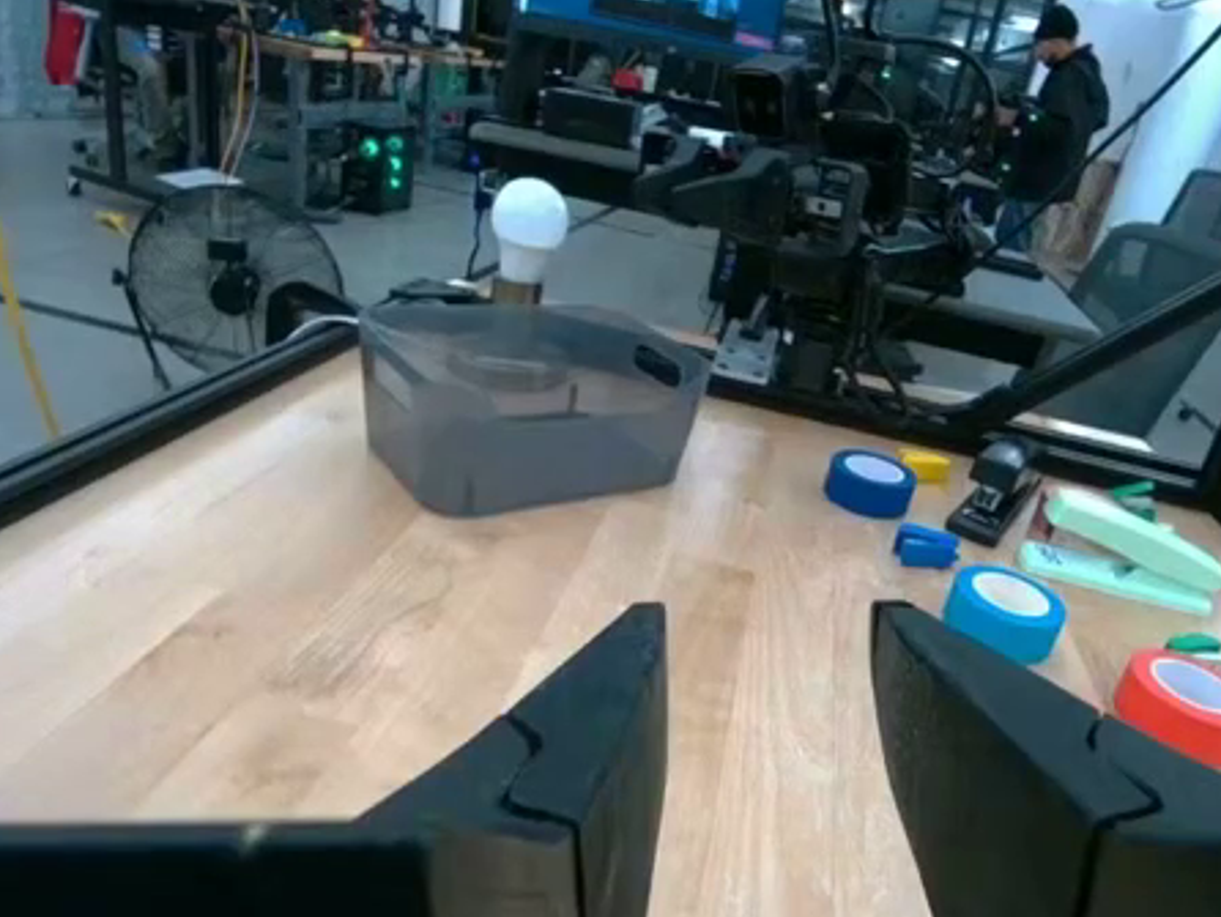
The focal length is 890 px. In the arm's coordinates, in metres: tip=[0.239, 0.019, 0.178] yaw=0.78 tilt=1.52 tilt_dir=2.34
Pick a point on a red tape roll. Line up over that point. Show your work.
Red tape roll: pixel (1184, 702)
Going straight down, the gripper lands: below the image
Offset right in the image ≈ 0.264 m
Offset up in the image ≈ 0.257 m
Image right, in the arm's axes = (cos(yaw), sin(yaw)) = (cos(0.78), sin(0.78)) = (0.711, 0.703)
Image up, in the arm's axes = (-sin(yaw), cos(yaw)) = (-0.703, 0.711)
Move = offset right * image right + offset up * image up = 0.264 * (0.711, 0.703) + 0.257 * (-0.703, 0.711) = (0.007, 0.368) m
Goal = tip + move = (0.239, 0.019) + (0.007, 0.368) = (0.246, 0.387) m
Distance to move = sqrt(0.007^2 + 0.368^2) = 0.368 m
Lined up already (within 0.02 m)? 0.368 >= 0.02, so no
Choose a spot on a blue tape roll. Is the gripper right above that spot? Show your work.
Blue tape roll: pixel (1000, 609)
Going straight down, the gripper lands: below the image
Offset right in the image ≈ 0.189 m
Offset up in the image ≈ 0.315 m
Image right, in the arm's axes = (cos(yaw), sin(yaw)) = (cos(0.78), sin(0.78)) = (0.711, 0.703)
Image up, in the arm's axes = (-sin(yaw), cos(yaw)) = (-0.703, 0.711)
Move = offset right * image right + offset up * image up = 0.189 * (0.711, 0.703) + 0.315 * (-0.703, 0.711) = (-0.087, 0.357) m
Goal = tip + move = (0.239, 0.019) + (-0.087, 0.357) = (0.152, 0.376) m
Distance to move = sqrt((-0.087)^2 + 0.357^2) = 0.367 m
Lined up (within 0.02 m)? 0.367 >= 0.02, so no
